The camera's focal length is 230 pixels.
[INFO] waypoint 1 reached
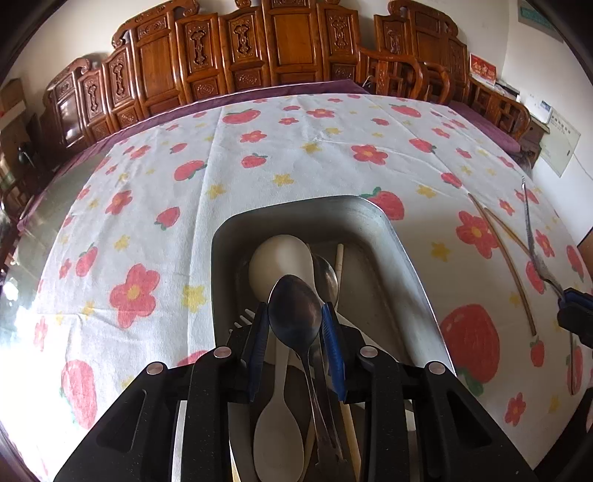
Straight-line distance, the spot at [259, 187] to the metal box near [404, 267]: 18.7 cm.
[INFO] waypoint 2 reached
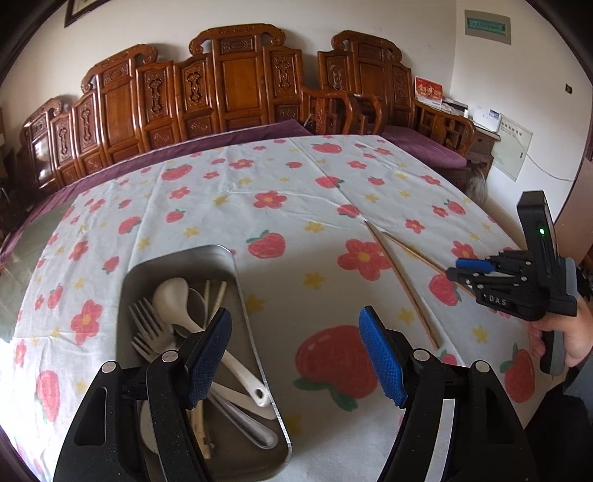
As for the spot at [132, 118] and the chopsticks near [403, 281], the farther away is the spot at [132, 118].
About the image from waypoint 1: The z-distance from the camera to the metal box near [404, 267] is 13.5 cm.
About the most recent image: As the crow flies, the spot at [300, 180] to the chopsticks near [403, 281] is 26.6 cm.
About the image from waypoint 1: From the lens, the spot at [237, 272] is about 18.4 cm away.
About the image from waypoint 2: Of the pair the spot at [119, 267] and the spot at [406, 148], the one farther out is the spot at [406, 148].
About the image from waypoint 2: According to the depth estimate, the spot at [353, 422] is 14.9 cm from the camera.
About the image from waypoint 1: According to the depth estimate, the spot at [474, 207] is 23.4 cm from the camera.
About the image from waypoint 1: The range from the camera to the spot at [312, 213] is 17.1 cm.
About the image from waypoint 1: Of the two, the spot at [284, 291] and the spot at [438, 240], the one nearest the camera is the spot at [284, 291].
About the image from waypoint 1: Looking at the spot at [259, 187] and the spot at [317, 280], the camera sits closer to the spot at [317, 280].
